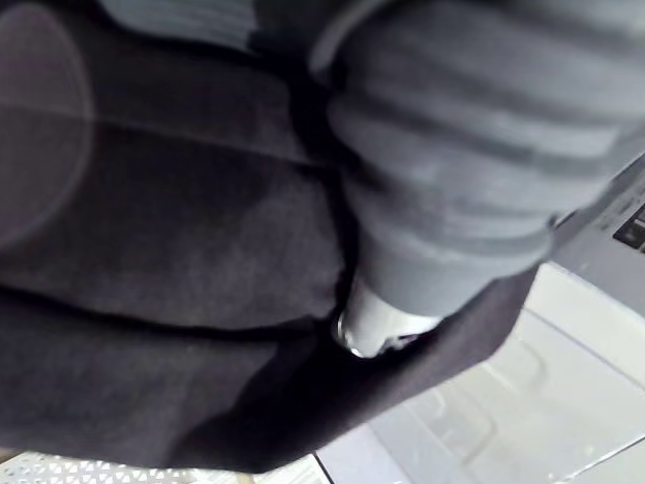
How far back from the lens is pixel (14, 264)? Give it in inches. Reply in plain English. Pixel (14, 264) lies at roughly 2.8 in from the camera.
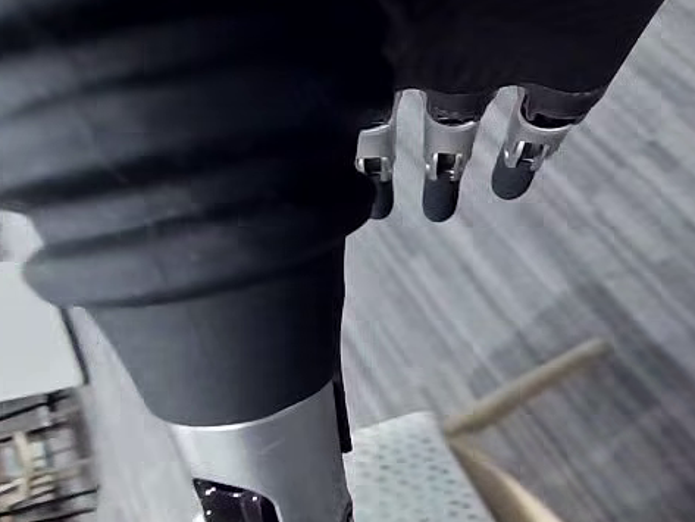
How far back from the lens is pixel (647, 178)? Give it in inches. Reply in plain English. Pixel (647, 178) lies at roughly 23.5 in from the camera.
